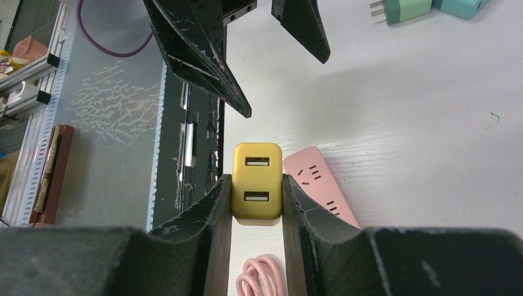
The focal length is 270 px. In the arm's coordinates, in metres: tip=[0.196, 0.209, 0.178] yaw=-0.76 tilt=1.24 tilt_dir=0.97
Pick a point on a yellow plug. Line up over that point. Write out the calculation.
Yellow plug: pixel (256, 161)
Spot straight below the gripper: (257, 178)
Gap right in the picture: about 0.006 m
Gap up in the picture: about 0.007 m
Picture right, in the arm's axes = (cos(yaw), sin(yaw)) = (cos(-0.76), sin(-0.76)) = (0.725, -0.689)
Picture up, in the arm's axes = (-sin(yaw), cos(yaw)) = (0.689, 0.725)
Move = gap right * picture right + gap up * picture up = 0.006 * (0.725, -0.689) + 0.007 * (0.689, 0.725) = (0.009, 0.001) m
Goal = tip + move = (0.196, 0.209) + (0.009, 0.001) = (0.205, 0.210) m
Distance to move = sqrt(0.009^2 + 0.001^2) = 0.009 m
Lined up already (within 0.02 m)? 0.009 < 0.02, so yes
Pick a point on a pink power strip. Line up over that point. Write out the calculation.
Pink power strip: pixel (306, 166)
Spot straight below the gripper: (257, 178)
Gap right in the picture: about -0.008 m (measured parallel to the ground, though from here the point appears right of the landing spot)
Gap up in the picture: about 0.042 m
Picture right, in the arm's axes = (cos(yaw), sin(yaw)) = (cos(-0.76), sin(-0.76)) = (0.725, -0.689)
Picture up, in the arm's axes = (-sin(yaw), cos(yaw)) = (0.689, 0.725)
Move = gap right * picture right + gap up * picture up = -0.008 * (0.725, -0.689) + 0.042 * (0.689, 0.725) = (0.023, 0.036) m
Goal = tip + move = (0.196, 0.209) + (0.023, 0.036) = (0.219, 0.245) m
Distance to move = sqrt(0.023^2 + 0.036^2) = 0.043 m
Lined up already (within 0.02 m)? 0.043 >= 0.02, so no
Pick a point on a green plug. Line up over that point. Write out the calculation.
Green plug: pixel (400, 12)
Spot straight below the gripper: (257, 178)
Gap right in the picture: about 0.109 m
Gap up in the picture: about 0.210 m
Picture right, in the arm's axes = (cos(yaw), sin(yaw)) = (cos(-0.76), sin(-0.76)) = (0.725, -0.689)
Picture up, in the arm's axes = (-sin(yaw), cos(yaw)) = (0.689, 0.725)
Move = gap right * picture right + gap up * picture up = 0.109 * (0.725, -0.689) + 0.210 * (0.689, 0.725) = (0.224, 0.077) m
Goal = tip + move = (0.196, 0.209) + (0.224, 0.077) = (0.420, 0.286) m
Distance to move = sqrt(0.224^2 + 0.077^2) = 0.237 m
Lined up already (within 0.02 m)? 0.237 >= 0.02, so no
